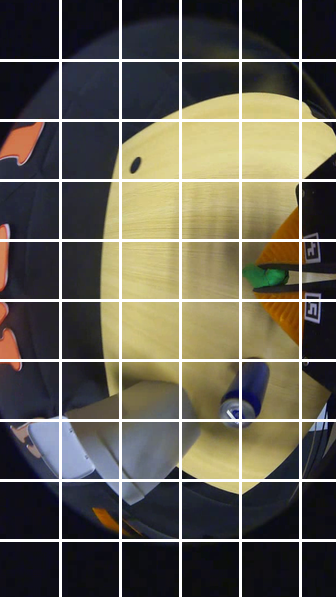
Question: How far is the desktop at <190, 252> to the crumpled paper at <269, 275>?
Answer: Approximately 23.9 centimeters

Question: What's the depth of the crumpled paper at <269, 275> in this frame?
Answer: Approximately 10.1 centimeters

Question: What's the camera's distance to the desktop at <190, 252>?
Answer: Approximately 32.6 centimeters

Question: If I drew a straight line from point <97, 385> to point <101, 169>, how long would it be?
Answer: Approximately 81.8 centimeters

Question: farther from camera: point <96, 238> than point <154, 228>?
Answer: Yes

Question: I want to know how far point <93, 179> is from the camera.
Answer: Approximately 43.1 centimeters

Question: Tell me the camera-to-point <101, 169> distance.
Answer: Approximately 43.9 centimeters

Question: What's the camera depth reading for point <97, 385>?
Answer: Approximately 62.6 centimeters

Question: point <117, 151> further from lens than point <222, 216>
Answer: Yes

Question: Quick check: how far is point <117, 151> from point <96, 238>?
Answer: Approximately 35.1 centimeters

